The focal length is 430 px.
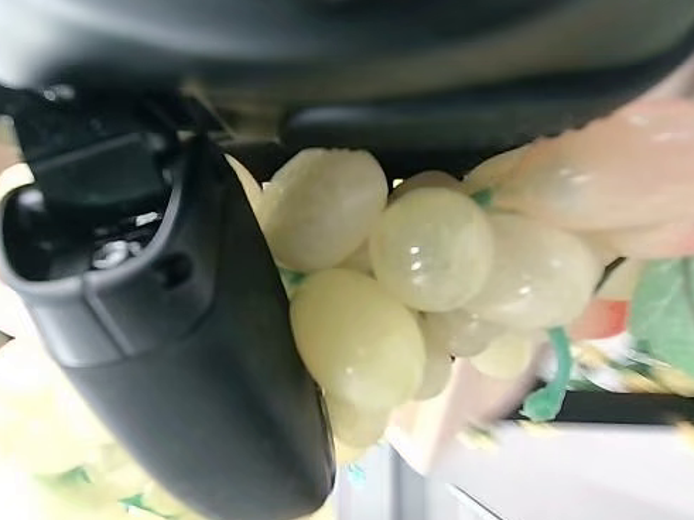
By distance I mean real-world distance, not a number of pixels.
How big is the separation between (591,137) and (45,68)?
7.9 centimetres

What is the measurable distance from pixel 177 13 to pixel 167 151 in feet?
0.047

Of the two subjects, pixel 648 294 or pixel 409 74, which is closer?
pixel 409 74

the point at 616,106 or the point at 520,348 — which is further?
the point at 520,348

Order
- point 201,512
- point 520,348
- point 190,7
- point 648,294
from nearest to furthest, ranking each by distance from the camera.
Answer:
point 190,7
point 201,512
point 520,348
point 648,294

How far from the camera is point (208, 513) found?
71 millimetres

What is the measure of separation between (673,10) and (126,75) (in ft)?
0.186

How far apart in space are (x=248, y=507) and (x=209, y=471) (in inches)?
0.55

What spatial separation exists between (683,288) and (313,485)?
11.6cm

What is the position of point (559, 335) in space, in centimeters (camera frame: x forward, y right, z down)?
(11.4, 5.4, 2.0)

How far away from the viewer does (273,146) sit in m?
0.075

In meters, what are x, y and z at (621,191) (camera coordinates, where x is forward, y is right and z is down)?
(0.077, 0.045, -0.011)

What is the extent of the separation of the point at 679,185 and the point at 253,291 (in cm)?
6.9

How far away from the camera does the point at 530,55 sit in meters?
0.049

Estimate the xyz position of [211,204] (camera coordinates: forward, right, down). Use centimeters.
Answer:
(5.4, -1.8, -0.7)

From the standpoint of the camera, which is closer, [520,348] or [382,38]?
[382,38]

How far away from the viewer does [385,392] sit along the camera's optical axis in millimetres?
76

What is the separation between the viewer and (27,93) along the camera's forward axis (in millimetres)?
50

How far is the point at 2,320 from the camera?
0.272 feet

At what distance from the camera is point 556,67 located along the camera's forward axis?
0.051 m

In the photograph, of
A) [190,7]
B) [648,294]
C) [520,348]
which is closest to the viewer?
[190,7]

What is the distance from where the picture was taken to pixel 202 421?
0.190 ft

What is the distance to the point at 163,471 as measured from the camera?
6.2cm
